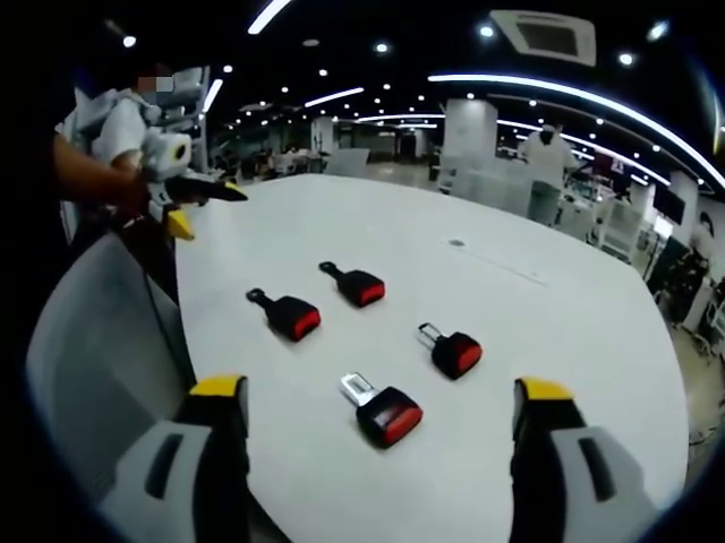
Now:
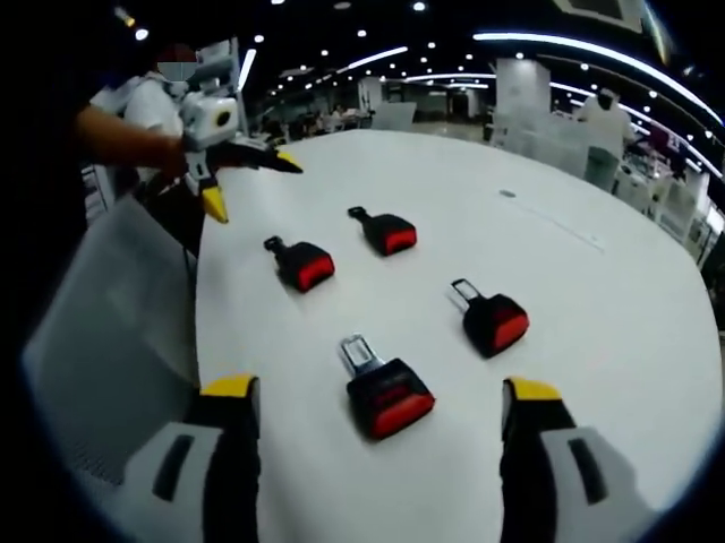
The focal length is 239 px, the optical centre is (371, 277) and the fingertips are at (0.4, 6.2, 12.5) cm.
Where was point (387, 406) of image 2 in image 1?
[390, 420]
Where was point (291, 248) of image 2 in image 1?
[278, 301]
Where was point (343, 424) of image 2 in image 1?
[356, 440]
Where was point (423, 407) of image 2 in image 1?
[416, 418]
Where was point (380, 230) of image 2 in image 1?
[353, 285]
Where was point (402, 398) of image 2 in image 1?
[401, 413]
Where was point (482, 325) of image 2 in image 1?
[446, 357]
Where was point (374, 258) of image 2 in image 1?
[350, 309]
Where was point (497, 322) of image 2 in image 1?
[458, 353]
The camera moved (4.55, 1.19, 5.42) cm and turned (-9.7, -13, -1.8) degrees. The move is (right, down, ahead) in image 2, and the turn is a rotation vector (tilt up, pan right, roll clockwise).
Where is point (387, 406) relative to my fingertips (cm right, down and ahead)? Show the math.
Match in image 1: (390, 420)
Lens distortion: large, but it has little effect on this depth
With the camera's turn undone = (390, 420) rotated by (9.7, 13, 1.8) degrees = (439, 375)
Parallax in x = 439 - 387 = 52 px
Pixels from centre = 439 - 371 = 68 px
Depth = (focal length · move right - pixels from centre · move ahead) / parallax = (239 · 4.55 - 68 · 5.42) / 52 = (1087.45 - 368.56) / 52 = 718.89 / 52 = 13.8 cm
Right of the camera ≈ 1.0 cm
Down from the camera ≈ 8.4 cm
From the fingertips = (right, down, depth) - fingertips = (1.0, 8.4, 13.8) - (0.4, 6.2, 12.5) = (0.6, 2.2, 1.3) cm
Would closing now pinch that exact spot? no
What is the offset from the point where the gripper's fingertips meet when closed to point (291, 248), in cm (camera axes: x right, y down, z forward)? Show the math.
Match in image 1: (278, 301)
Lens distortion: small
With the camera's turn undone = (278, 301) rotated by (9.7, 13, 1.8) degrees = (336, 258)
Parallax in x = 336 - 291 = 45 px
Pixels from centre = 336 - 371 = -35 px
Depth = (focal length · move right - pixels from centre · move ahead) / parallax = (239 · 4.55 - (-35) · 5.42) / 45 = (1087.45 - (-189.7)) / 45 = 1277.15 / 45 = 28.4 cm
Right of the camera ≈ -9.9 cm
Down from the camera ≈ -3.6 cm
From the fingertips = (right, down, depth) - fingertips = (-9.9, -3.6, 28.4) - (0.4, 6.2, 12.5) = (-10.3, -9.8, 15.9) cm
Would closing now pinch that exact spot? no
